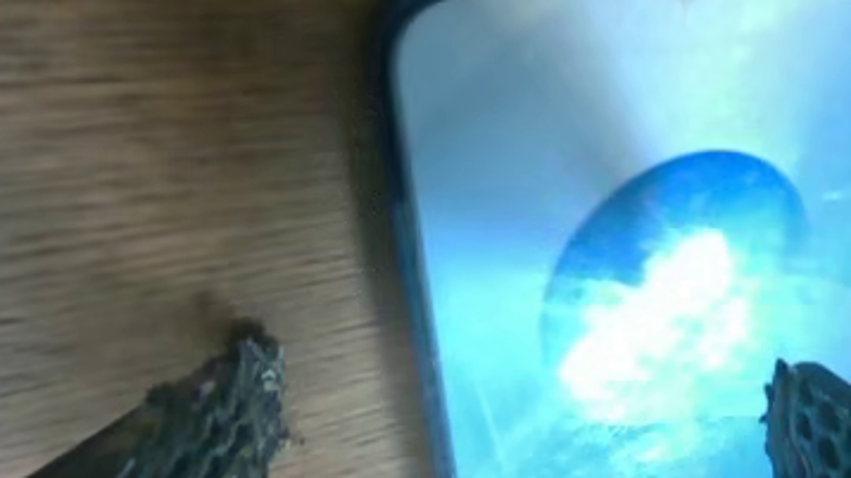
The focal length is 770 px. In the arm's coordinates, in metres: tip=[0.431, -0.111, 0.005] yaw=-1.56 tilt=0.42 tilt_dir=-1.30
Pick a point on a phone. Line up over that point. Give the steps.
Phone: at (645, 91)
Spot straight below the gripper: (509, 373)
Gap right in the image ≈ 0.016 m
Gap up in the image ≈ 0.037 m
Image right, in the arm's axes = (cos(yaw), sin(yaw)) = (cos(-1.56), sin(-1.56)) = (0.011, -1.000)
Image up, in the arm's axes = (-sin(yaw), cos(yaw)) = (1.000, 0.011)
Move = gap right · image right + gap up · image up = 0.016 · (0.011, -1.000) + 0.037 · (1.000, 0.011) = (0.037, -0.016) m
Target = tip + move = (0.431, -0.111) + (0.037, -0.016) = (0.468, -0.127) m
Length of the move = √(0.037² + (-0.016)²) = 0.040 m
Lined up already (within 0.02 m)? 0.040 ≥ 0.02, so no
